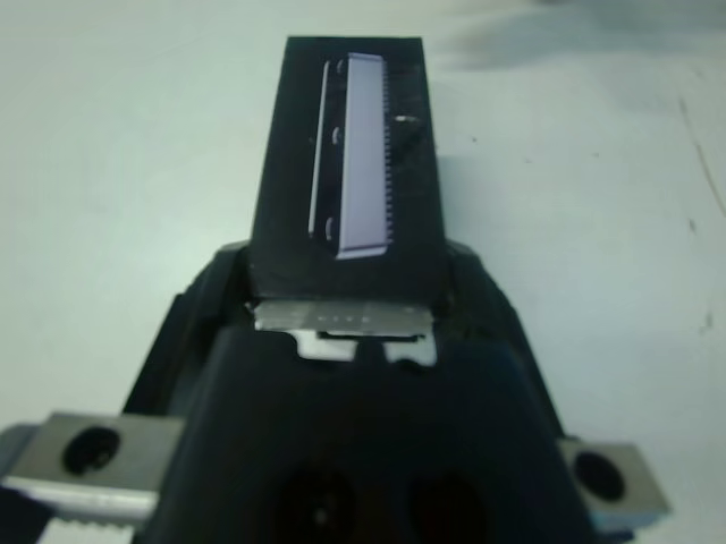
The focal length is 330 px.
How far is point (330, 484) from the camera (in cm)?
4.1
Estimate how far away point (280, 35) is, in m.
0.22
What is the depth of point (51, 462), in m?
0.05
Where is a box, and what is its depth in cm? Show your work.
Position in the image: (348, 229)
Edge pixels: (263, 168), (436, 172)
Span in the image = √((436 − 263)² + (172 − 168)²) = 173 px
Real span ≈ 5.3 cm
Depth = focal length × real span / span in the image = 330 × 5.3 / 173 = 10.1 cm
